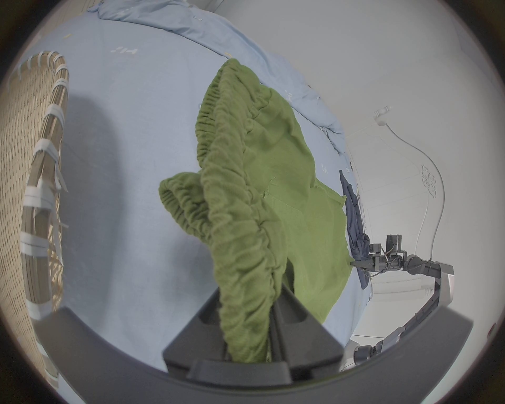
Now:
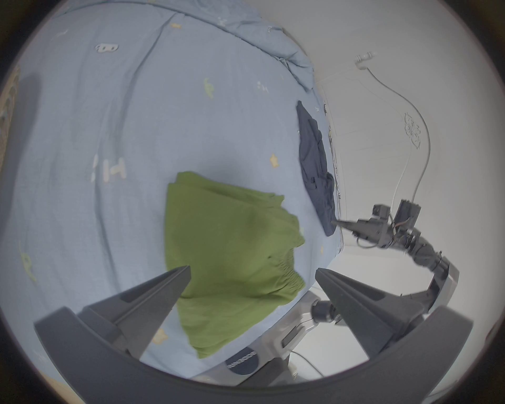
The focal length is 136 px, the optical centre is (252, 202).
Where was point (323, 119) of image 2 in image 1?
[352, 177]
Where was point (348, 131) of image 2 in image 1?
[374, 187]
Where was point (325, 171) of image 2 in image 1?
[362, 232]
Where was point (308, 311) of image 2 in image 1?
[351, 356]
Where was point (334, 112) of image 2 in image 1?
[360, 169]
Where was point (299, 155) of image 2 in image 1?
[347, 225]
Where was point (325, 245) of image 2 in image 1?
[362, 297]
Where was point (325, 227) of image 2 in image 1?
[362, 282]
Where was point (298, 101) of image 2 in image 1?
[340, 170]
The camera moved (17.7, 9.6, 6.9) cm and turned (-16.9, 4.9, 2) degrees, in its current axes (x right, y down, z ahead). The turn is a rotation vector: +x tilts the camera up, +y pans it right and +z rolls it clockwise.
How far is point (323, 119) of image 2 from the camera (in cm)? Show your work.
Same point in image 1: (352, 177)
Lens distortion: too large to triangulate
Depth by eye ≈ 75.2 cm
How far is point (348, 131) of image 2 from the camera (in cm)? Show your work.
Same point in image 1: (374, 187)
Lens distortion: too large to triangulate
Depth by eye ≈ 72.0 cm
